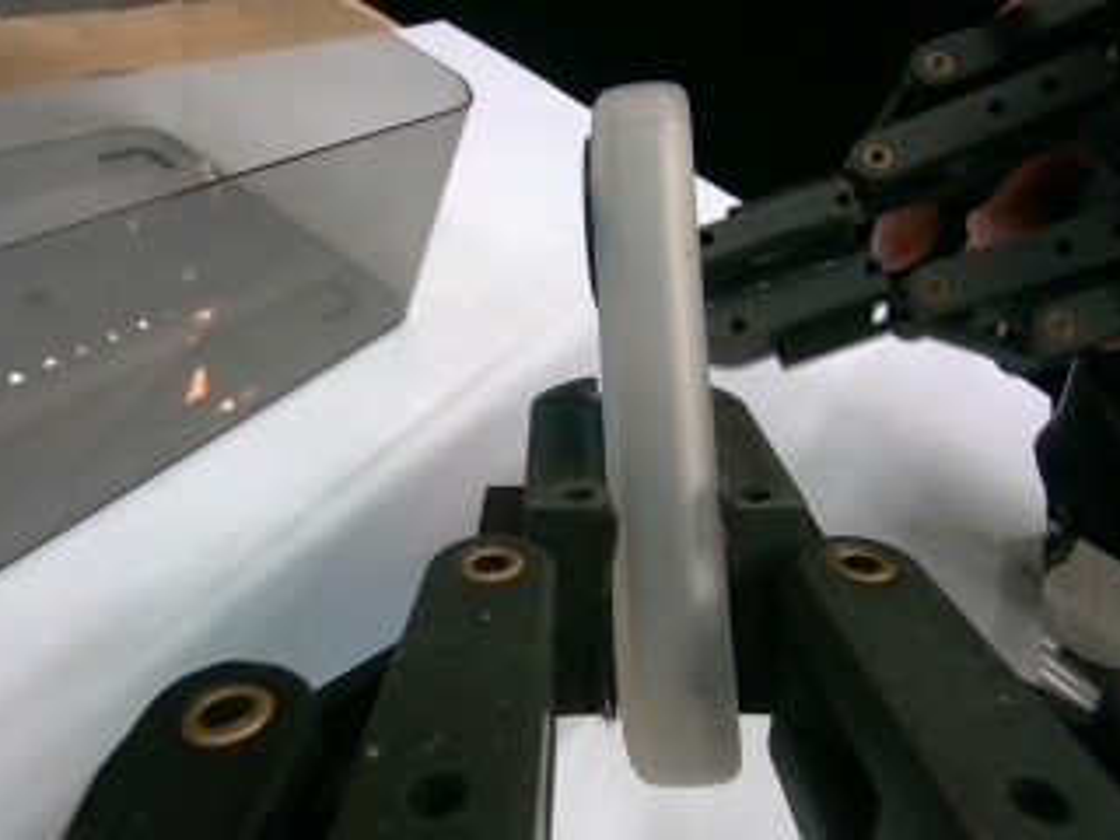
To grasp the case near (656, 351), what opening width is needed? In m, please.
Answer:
0.01 m.
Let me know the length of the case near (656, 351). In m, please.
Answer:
0.08 m.
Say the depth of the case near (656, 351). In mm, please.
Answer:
84 mm.
